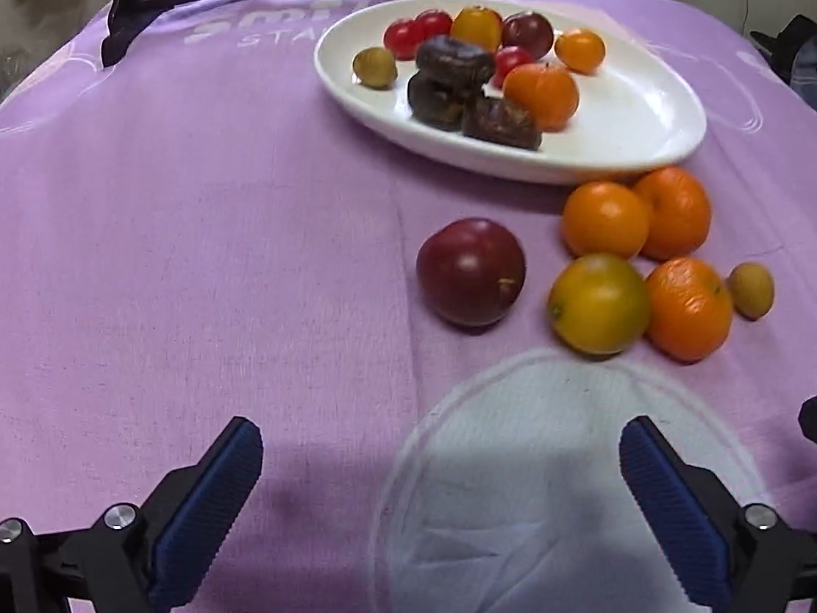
Seen from the camera, which direction should I sweep my arm to get from the small yellow fruit near (751, 291) over to the green-orange citrus: left or right?
Answer:
left
Suppose the green-orange citrus leans over sideways onto the dark red plum. Which side of the green-orange citrus should be propped, left or right, camera's view?
Answer:
left
Suppose the white plate near (637, 123) gets flicked horizontally so it leaves the picture as soon as possible. Does it go left or right?
Answer:
right
Is the strip of image to the left of the white plate near (637, 123) narrower than the strip to its right?
Answer:
no
The small yellow fruit near (751, 291) should sit in the middle of the final image. Trimming is not allowed, only adding canvas: which side, right or left?
Answer:
right
